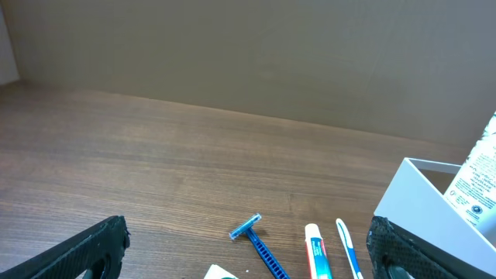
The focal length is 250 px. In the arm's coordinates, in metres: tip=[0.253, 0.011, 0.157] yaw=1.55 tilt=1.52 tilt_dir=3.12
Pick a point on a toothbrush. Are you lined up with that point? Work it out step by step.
Toothbrush: pixel (343, 232)
Spot straight below the gripper: below the image
Error right in the image ≈ 0.148 m
Error up in the image ≈ 0.154 m
Image right, in the arm's axes = (cos(yaw), sin(yaw)) = (cos(1.55), sin(1.55)) = (0.021, 1.000)
Image up, in the arm's axes = (-sin(yaw), cos(yaw)) = (-1.000, 0.021)
Move = error right × image right + error up × image up = 0.148 × (0.021, 1.000) + 0.154 × (-1.000, 0.021) = (-0.151, 0.151) m
New position = tip + move = (0.253, 0.011) + (-0.151, 0.151) = (0.102, 0.162) m
Length of the move = √((-0.151)² + 0.151²) = 0.214 m
Lined up (within 0.02 m)? 0.214 ≥ 0.02, so no
